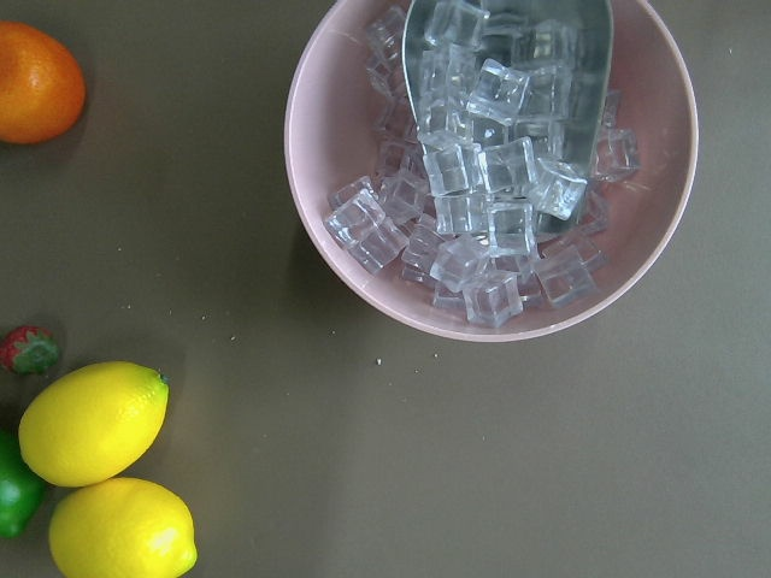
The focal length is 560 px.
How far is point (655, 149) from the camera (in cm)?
29.5
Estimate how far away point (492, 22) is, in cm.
27.9
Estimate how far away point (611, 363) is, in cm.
36.2
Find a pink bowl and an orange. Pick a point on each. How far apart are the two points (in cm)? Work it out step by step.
Pink bowl: at (330, 143), depth ~ 31.5 cm
Orange: at (41, 75), depth ~ 33.4 cm
Offset across the image ~ 18.2 cm
Depth offset = 33.4 - 31.5 = 1.9 cm
Total distance = sqrt(offset across the image**2 + depth offset**2) = sqrt(18.2**2 + 1.9**2) = 18.3 cm
